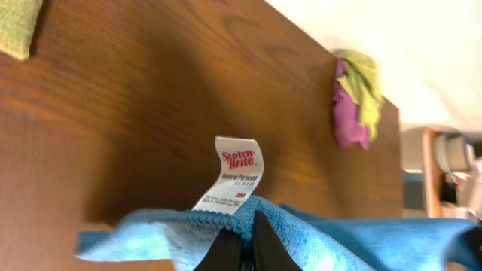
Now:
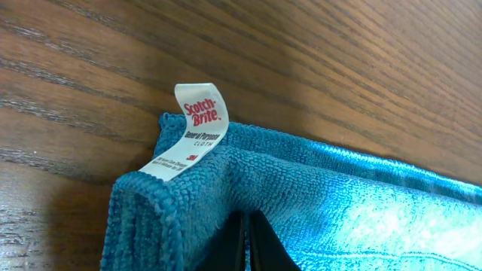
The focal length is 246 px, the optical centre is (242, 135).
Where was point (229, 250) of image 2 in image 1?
on the gripper
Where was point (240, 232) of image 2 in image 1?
on the gripper
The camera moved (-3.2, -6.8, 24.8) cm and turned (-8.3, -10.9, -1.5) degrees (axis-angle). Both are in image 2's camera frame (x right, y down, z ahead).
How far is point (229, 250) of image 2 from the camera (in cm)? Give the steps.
In image 1: it moves with the camera, so can't triangulate
Estimated depth ≈ 6.4 cm
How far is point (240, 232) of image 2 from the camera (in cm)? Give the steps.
In image 1: it moves with the camera, so can't triangulate
Estimated depth ≈ 7.5 cm
